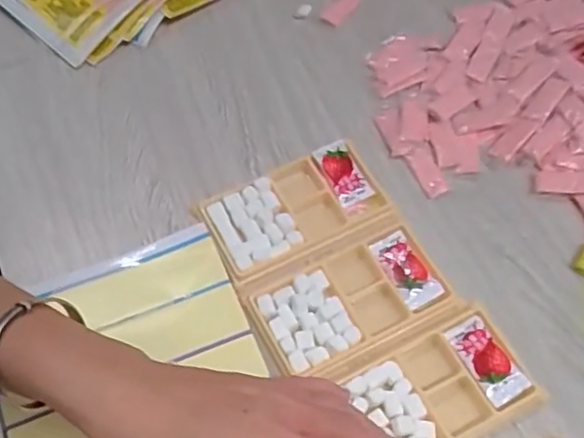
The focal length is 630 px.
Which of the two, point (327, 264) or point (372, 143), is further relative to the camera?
point (372, 143)

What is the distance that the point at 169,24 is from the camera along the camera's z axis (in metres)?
0.569

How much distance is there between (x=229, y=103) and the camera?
0.528 m

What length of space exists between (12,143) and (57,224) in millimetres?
92

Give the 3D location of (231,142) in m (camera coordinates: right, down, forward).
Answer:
(-0.049, -0.061, 0.511)

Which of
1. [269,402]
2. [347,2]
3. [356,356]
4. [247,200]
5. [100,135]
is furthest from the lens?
[347,2]

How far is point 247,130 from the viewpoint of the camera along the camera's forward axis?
0.516 m

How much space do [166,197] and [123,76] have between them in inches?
5.13

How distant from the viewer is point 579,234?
47.6 centimetres

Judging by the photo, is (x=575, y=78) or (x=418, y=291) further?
(x=575, y=78)

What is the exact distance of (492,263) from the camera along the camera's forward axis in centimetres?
46.0

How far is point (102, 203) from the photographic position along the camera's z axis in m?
0.479

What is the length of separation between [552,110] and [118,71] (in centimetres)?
35.7

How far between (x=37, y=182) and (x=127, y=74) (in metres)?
0.121

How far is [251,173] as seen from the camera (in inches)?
19.23

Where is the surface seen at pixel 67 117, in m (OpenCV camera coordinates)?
(-0.186, -0.083, 0.524)

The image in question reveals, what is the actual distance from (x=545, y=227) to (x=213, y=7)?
347mm

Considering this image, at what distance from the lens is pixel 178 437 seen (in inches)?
10.66

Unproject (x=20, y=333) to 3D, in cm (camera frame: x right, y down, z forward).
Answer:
(-13.6, 5.7, 30.6)

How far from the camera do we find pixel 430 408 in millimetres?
395

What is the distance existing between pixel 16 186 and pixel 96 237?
8.7 centimetres

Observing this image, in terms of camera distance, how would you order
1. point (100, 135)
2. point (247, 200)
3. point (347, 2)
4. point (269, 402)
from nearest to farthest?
point (269, 402) → point (247, 200) → point (100, 135) → point (347, 2)

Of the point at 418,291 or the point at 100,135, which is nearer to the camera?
the point at 418,291
